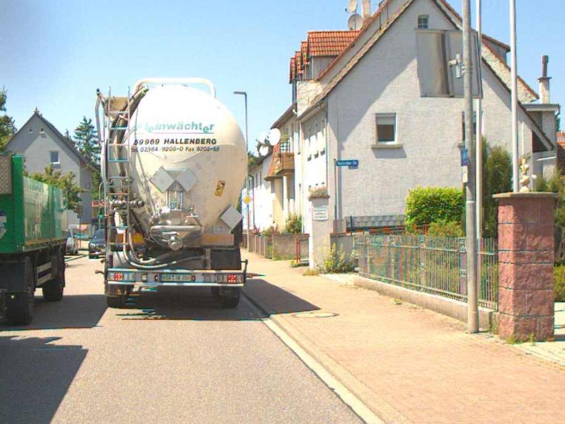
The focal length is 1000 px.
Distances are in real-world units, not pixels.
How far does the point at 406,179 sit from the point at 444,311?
30.1 meters

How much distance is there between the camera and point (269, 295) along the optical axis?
2113 centimetres

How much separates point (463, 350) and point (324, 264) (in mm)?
17883

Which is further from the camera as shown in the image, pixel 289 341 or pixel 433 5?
pixel 433 5

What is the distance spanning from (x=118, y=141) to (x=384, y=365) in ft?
23.1

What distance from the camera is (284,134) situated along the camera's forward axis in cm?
5980

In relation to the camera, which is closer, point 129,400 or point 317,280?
point 129,400

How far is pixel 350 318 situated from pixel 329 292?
18.5ft

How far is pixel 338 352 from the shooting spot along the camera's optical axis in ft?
38.6

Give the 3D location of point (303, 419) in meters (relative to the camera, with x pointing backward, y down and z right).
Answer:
(-8.04, 1.58, 0.17)

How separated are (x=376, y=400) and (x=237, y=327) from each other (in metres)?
6.58

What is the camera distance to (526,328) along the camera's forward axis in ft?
41.5

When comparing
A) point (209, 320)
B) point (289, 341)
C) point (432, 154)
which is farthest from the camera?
point (432, 154)

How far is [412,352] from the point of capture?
1180 cm

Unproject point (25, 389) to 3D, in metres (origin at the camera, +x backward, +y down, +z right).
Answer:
(-9.05, 1.57, -2.37)

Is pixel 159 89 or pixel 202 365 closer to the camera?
pixel 202 365

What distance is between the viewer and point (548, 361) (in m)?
10.9

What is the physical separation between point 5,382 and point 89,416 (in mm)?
1848

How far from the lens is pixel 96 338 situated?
13329 mm

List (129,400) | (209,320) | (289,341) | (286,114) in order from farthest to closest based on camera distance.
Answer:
(286,114)
(209,320)
(289,341)
(129,400)

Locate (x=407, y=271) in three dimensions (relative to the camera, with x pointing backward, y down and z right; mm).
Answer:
(-19120, 1068, 2329)

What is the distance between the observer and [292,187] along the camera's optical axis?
59.3m

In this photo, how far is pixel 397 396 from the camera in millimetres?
8864
